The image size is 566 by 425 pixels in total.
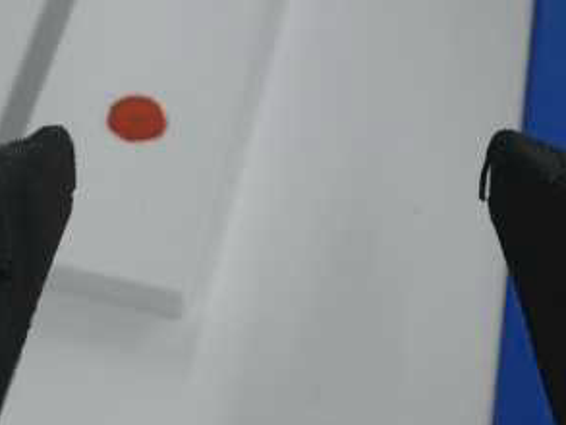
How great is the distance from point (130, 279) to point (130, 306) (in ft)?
0.048

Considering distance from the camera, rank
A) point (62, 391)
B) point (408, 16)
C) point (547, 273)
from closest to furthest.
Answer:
1. point (547, 273)
2. point (62, 391)
3. point (408, 16)

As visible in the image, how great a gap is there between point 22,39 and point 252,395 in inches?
5.22

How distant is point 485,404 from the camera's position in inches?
13.04

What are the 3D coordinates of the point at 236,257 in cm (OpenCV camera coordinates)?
(-1.3, 1.3, 34.6)

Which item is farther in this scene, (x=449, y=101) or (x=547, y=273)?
(x=449, y=101)

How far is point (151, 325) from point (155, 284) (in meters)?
0.016

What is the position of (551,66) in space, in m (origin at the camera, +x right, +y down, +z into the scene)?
(0.085, -0.046, 0.388)

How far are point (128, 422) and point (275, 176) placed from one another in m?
0.083

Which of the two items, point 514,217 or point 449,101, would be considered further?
point 449,101

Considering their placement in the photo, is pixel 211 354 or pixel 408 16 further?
pixel 408 16

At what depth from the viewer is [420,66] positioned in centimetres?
38.2

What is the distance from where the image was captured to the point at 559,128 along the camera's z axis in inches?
14.84

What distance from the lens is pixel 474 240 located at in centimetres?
35.4

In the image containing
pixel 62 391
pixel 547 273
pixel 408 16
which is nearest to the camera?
pixel 547 273

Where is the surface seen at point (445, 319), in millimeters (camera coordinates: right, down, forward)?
(45, 29, 342)

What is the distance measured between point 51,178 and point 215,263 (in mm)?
190

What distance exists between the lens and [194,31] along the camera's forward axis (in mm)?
362

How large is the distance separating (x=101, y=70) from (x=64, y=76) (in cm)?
1.1

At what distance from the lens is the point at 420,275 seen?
13.68 inches

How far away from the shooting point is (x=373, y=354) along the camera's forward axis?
13.21 inches

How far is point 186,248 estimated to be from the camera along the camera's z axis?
328mm

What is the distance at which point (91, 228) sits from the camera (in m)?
0.329
